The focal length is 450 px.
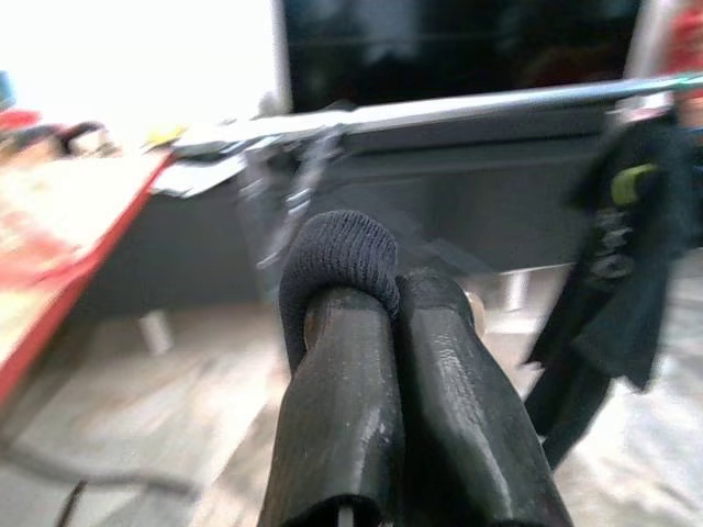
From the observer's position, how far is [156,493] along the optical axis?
0.95 m

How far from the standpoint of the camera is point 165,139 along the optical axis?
1.22 metres

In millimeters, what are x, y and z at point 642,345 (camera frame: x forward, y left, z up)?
(584, -383, -110)

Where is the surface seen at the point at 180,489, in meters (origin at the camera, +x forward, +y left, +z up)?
(0.935, 0.369, -0.482)

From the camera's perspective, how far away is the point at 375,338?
0.224 feet

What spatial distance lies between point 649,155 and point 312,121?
1.591ft

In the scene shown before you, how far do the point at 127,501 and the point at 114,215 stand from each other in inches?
29.21

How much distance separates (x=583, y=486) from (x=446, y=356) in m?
1.11

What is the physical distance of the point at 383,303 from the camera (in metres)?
0.08

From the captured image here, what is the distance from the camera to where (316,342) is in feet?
0.23

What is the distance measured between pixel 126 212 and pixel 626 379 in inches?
26.73

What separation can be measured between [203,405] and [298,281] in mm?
1195

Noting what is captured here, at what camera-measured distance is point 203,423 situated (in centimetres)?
110.8

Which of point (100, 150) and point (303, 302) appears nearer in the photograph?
point (303, 302)

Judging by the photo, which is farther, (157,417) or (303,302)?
(157,417)

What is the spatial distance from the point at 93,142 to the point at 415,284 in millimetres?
1364

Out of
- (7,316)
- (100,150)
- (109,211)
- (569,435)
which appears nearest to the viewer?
(7,316)

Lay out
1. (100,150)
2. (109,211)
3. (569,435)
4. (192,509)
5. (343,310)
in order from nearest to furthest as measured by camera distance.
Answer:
(343,310)
(109,211)
(569,435)
(192,509)
(100,150)

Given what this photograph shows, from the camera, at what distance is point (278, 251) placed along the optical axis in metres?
0.49

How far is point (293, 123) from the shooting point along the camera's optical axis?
464 millimetres

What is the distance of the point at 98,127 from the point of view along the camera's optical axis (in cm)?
121.4

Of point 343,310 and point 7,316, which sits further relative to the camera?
point 7,316

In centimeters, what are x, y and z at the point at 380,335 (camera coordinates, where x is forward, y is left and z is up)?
(7.0, -0.4, -1.2)
